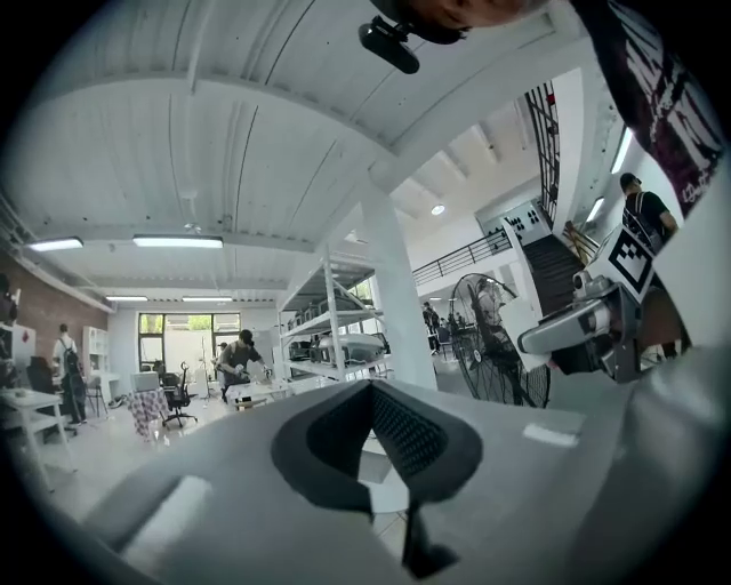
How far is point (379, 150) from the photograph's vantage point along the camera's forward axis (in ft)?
3.997

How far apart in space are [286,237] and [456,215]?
20.710 feet

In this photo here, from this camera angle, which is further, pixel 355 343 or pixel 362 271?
pixel 362 271

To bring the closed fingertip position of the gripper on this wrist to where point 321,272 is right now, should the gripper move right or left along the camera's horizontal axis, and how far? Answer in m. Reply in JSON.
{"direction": "left", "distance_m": 0.410}

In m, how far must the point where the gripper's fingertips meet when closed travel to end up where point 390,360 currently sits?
1.358

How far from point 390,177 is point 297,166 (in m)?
0.904

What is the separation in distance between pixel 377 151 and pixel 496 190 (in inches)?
249.56

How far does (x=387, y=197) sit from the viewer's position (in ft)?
5.298

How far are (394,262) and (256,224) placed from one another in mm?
1960

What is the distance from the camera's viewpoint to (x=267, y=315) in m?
4.688

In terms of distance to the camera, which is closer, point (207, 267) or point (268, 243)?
point (268, 243)

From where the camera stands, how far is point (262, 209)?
179.7 cm

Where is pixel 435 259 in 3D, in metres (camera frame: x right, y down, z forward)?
(2.734, -1.314, 6.542)

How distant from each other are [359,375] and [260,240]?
3697 millimetres

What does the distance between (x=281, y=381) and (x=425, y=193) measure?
21.849 ft

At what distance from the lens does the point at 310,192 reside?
1.746 m

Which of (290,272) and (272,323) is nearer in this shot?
(290,272)

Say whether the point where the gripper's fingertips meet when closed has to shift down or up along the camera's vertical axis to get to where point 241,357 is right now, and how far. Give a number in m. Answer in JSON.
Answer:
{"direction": "down", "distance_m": 0.880}

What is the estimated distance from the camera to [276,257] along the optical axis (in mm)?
2942

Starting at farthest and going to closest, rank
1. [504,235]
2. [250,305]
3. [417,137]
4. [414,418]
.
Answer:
1. [504,235]
2. [250,305]
3. [417,137]
4. [414,418]

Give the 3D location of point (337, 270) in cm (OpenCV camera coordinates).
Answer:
(-26.6, -20.4, 152.7)

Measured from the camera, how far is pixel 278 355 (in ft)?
15.253

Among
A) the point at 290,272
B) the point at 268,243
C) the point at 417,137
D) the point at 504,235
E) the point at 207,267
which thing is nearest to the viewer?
the point at 417,137

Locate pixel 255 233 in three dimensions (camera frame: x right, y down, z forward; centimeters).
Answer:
(-162.6, -86.2, 218.0)

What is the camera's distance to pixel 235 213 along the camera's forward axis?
5.591 feet

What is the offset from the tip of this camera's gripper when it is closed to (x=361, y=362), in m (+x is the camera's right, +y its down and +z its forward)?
(-0.048, 0.450, 1.075)

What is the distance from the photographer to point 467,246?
5.694 m
